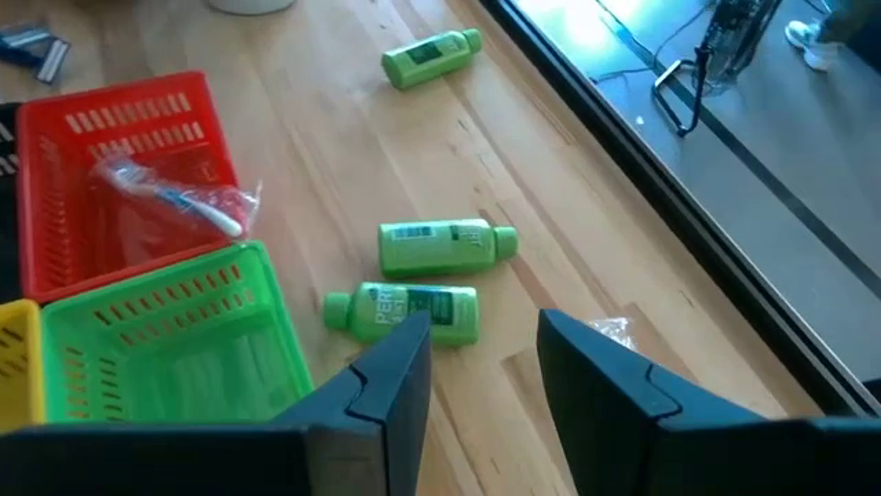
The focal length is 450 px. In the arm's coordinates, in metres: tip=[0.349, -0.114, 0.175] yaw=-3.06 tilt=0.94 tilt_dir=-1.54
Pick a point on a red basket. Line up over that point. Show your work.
Red basket: pixel (99, 234)
Where the gripper would land: (447, 448)
Error right in the image ~ -0.242 m
Error up in the image ~ 0.129 m
Image right, in the arm's axes = (cos(yaw), sin(yaw)) = (cos(-3.06), sin(-3.06)) = (-0.997, -0.082)
Image up, in the arm's axes = (-sin(yaw), cos(yaw)) = (0.082, -0.997)
Move = error right * image right + error up * image up = -0.242 * (-0.997, -0.082) + 0.129 * (0.082, -0.997) = (0.252, -0.109) m
Target = tip + move = (0.349, -0.114) + (0.252, -0.109) = (0.601, -0.223) m
Length of the move = sqrt(0.252**2 + (-0.109)**2) = 0.275 m
Lined up before moving (within 0.02 m)? 0.275 >= 0.02, so no
